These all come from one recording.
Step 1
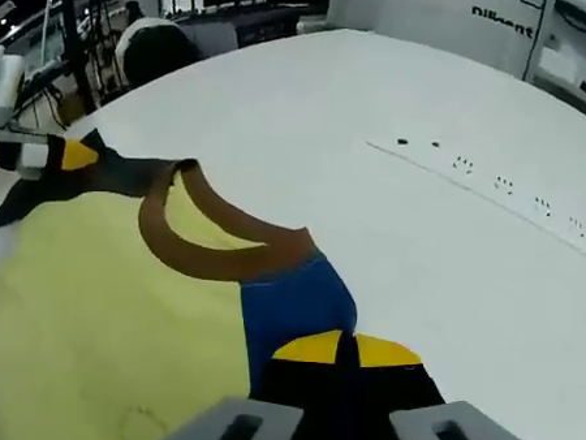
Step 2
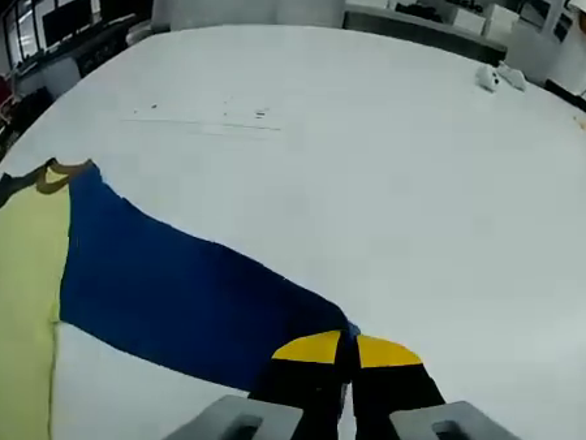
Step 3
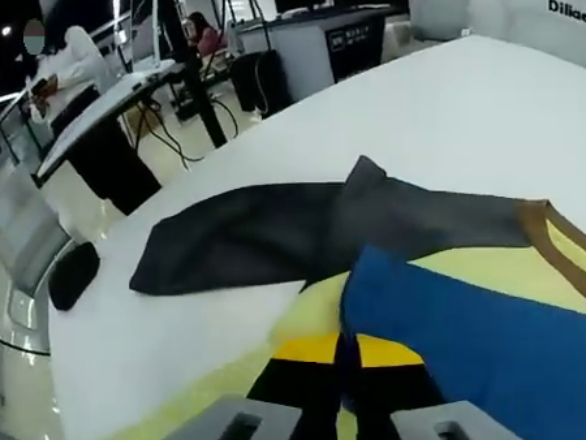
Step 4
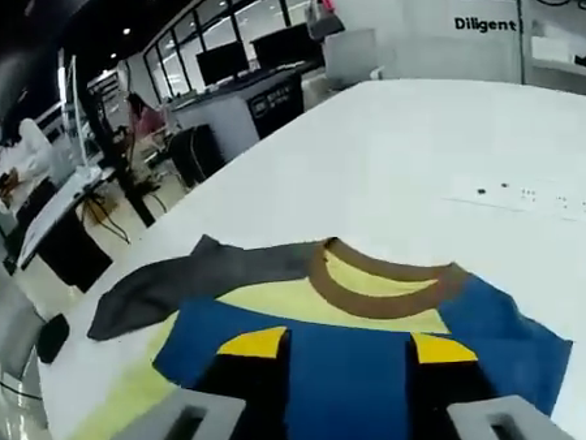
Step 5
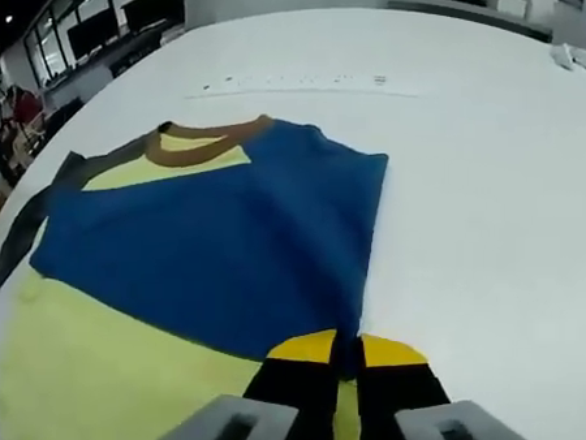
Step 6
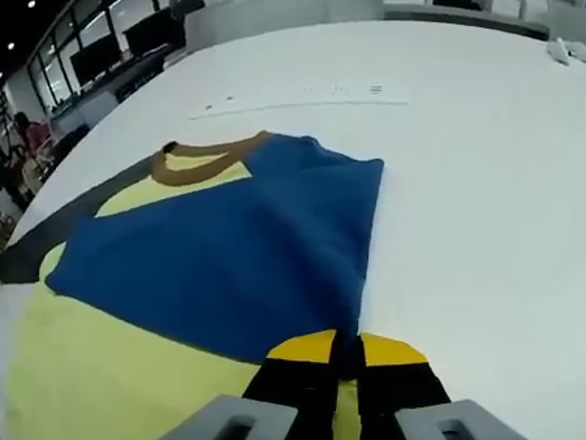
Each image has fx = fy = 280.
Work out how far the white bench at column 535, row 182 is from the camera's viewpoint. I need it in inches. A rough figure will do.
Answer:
6 in
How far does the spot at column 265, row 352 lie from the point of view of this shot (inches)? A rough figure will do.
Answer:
5 in
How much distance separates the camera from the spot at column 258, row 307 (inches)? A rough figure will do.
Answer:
5 in
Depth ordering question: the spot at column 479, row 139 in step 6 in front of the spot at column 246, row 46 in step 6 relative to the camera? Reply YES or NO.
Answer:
YES
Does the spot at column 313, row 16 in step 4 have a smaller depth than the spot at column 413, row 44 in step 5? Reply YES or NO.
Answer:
NO
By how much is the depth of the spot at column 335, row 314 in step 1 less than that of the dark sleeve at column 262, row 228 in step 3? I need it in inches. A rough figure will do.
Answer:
4 in
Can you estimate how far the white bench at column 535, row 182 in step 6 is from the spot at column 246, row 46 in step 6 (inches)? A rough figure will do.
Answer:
30 in
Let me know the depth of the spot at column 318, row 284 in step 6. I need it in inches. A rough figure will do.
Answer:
5 in
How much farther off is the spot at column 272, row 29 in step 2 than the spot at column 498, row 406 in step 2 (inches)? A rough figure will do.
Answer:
22 in
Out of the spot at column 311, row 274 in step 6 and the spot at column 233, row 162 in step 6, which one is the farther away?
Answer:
the spot at column 233, row 162 in step 6
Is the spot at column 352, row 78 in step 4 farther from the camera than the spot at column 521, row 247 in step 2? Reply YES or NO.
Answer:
YES
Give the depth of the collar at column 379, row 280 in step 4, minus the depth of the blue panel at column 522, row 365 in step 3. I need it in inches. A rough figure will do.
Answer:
5 in
